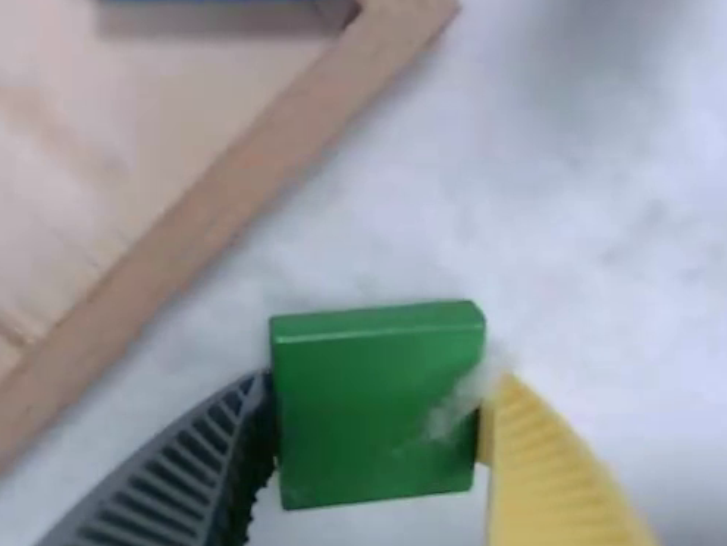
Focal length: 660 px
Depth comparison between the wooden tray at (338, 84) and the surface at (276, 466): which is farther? The surface at (276, 466) is the more distant one.
